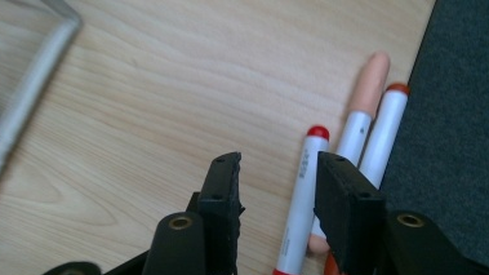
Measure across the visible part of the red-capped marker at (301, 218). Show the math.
Physical size ≈ 1.4 cm
Endpoints: (289, 216), (313, 221)
Size in the image = √((313 - 289)² + (221 - 216)²) = 25 px
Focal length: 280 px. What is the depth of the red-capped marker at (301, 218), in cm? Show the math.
Distance = focal length × physical size / size in the image = 280 × 1.4 / 25 = 15.7 cm
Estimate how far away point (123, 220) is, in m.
0.176
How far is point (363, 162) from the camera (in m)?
0.173
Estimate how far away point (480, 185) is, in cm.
82.0
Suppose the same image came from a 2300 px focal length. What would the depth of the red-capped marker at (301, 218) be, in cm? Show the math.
Distance = focal length × physical size / size in the image = 2300 × 1.4 / 25 = 128.8 cm
